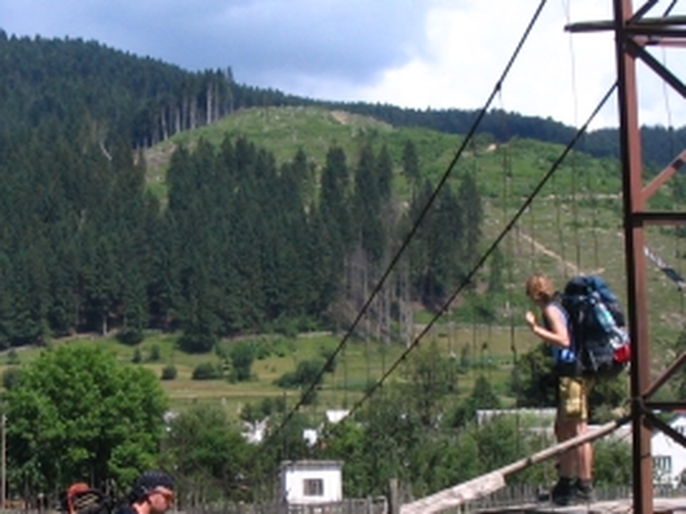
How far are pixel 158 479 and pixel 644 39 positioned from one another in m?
5.36

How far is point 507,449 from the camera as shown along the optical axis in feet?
245

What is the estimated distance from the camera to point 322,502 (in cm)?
7272

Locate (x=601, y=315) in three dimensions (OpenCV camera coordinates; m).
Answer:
(2.15, 0.49, 13.39)

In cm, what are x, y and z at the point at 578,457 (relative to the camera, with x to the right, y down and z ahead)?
(203, 174, 1383)

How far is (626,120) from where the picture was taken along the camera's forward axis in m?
12.6

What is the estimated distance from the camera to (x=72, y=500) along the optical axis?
35.9 feet

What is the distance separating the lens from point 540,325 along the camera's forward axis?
1353 cm

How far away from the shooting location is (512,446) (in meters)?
74.4

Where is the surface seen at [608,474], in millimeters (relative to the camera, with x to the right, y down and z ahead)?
(12829, 10598, 77424)

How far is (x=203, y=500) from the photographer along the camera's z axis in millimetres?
78996

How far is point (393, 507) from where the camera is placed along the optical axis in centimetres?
1076

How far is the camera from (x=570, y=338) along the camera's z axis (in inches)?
533

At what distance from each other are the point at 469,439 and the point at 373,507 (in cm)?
2181

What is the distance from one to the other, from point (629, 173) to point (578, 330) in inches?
62.9
